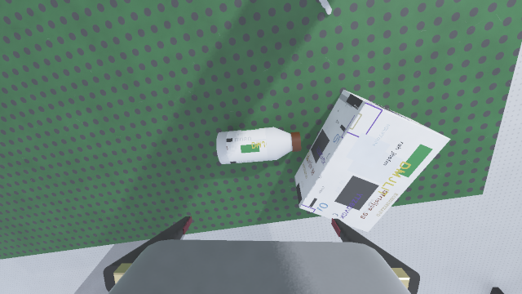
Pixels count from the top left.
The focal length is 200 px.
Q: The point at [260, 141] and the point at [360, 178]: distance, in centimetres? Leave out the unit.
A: 14.3
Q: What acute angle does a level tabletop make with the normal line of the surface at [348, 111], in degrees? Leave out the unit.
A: 0
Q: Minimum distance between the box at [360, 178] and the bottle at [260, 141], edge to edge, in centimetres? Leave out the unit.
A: 2.2
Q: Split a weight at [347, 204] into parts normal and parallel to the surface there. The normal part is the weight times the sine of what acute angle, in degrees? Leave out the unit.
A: 90
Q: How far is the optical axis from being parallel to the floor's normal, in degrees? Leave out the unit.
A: 26
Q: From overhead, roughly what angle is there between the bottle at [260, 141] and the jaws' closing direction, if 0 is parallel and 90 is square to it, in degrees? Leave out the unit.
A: 7
